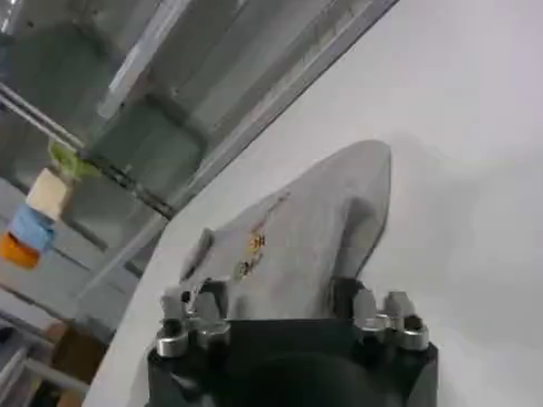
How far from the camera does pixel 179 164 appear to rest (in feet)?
4.284

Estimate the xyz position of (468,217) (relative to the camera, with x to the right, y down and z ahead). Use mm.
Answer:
(112, 8, 205)

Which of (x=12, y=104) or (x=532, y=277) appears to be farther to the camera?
(x=12, y=104)

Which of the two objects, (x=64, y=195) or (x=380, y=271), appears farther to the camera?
(x=64, y=195)

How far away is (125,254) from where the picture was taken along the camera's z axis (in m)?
1.502

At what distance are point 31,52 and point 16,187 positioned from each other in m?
0.922

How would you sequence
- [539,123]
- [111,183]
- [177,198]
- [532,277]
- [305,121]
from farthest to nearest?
[111,183] → [177,198] → [305,121] → [539,123] → [532,277]

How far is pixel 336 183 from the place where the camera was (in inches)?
12.56

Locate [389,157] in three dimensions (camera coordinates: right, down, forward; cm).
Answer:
(9.8, -3.8, 30.0)

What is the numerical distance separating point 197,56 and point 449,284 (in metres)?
1.297

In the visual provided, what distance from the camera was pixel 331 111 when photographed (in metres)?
0.477

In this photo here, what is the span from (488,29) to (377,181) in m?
0.167

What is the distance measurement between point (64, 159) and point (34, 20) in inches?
16.25

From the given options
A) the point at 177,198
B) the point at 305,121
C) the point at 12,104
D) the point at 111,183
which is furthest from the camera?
the point at 111,183

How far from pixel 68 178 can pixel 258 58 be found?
78.3 cm

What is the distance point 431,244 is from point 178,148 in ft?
4.075

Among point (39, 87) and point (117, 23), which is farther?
point (117, 23)

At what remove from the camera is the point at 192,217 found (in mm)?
703

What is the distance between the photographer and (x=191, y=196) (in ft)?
4.083

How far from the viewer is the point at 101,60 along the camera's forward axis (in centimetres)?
126.2

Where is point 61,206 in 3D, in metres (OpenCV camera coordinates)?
(-0.784, 0.010, 1.338)

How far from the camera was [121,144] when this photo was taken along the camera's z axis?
3.745 feet

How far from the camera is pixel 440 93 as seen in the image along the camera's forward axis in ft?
1.000
